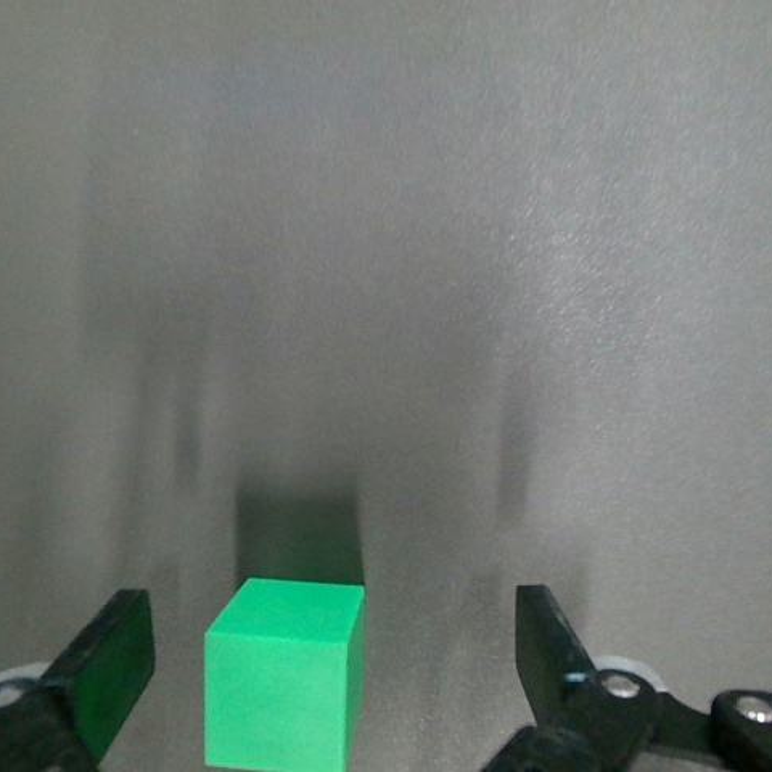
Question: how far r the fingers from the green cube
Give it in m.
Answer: 0.020 m

